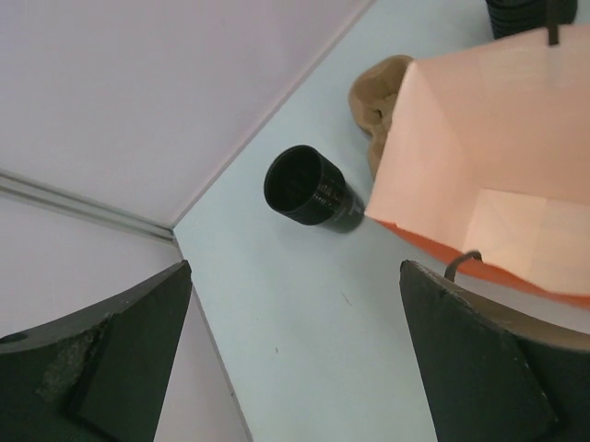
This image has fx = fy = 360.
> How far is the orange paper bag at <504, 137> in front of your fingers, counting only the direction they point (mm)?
158 millimetres
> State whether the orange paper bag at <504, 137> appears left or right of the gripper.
Right
